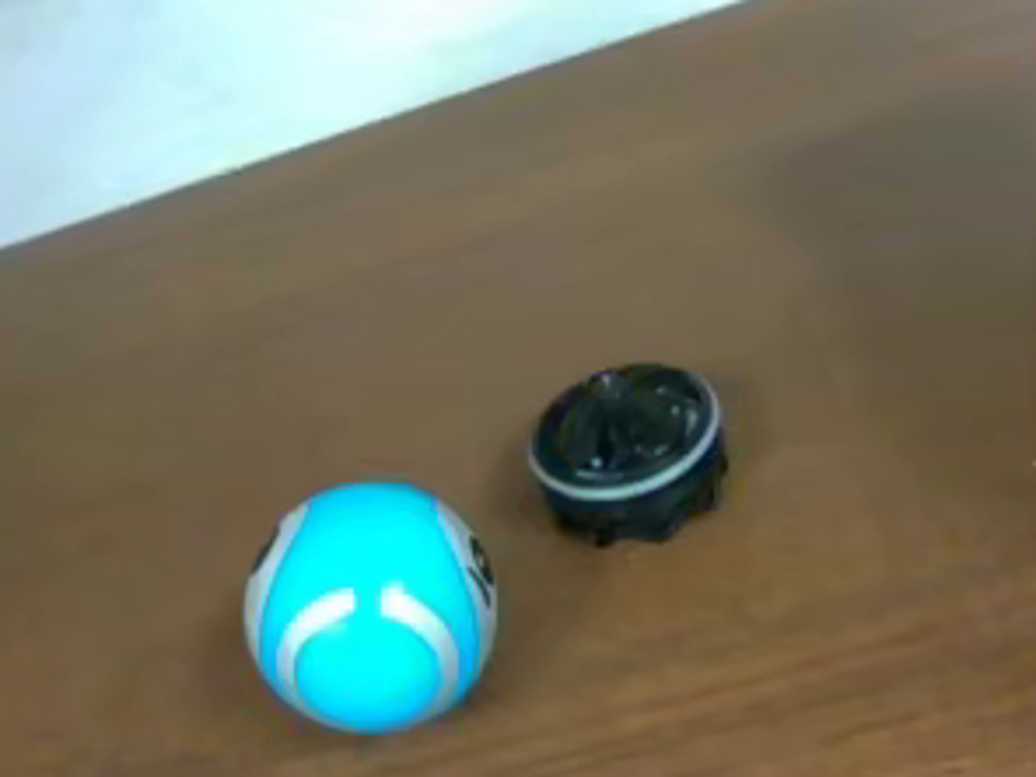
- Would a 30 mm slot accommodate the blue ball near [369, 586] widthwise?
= no
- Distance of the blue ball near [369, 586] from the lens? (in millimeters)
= 251
